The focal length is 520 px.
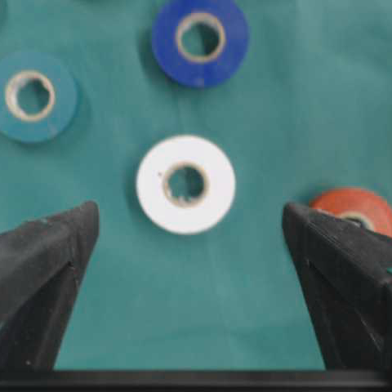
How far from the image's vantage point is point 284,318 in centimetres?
44.0

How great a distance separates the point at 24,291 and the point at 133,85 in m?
0.33

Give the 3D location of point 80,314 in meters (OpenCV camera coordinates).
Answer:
(-0.097, 0.100, 0.434)

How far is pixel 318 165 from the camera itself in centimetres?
43.1

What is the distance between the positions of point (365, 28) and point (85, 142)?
0.25m

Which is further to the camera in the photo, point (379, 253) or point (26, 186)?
point (26, 186)

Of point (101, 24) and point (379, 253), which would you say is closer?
point (379, 253)

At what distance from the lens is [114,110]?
0.42 m

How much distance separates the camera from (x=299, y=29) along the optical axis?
42.3 centimetres

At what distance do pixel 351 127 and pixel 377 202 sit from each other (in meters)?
0.07

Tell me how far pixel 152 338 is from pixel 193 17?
264 millimetres

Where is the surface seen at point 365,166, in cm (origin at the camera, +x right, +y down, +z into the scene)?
(14.0, -2.4, 43.2)

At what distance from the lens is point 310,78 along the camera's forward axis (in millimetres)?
426

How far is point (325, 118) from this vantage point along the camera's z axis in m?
0.43

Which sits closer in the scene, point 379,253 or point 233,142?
point 379,253

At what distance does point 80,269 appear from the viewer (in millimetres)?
149

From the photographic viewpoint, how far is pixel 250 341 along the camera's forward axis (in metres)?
0.44

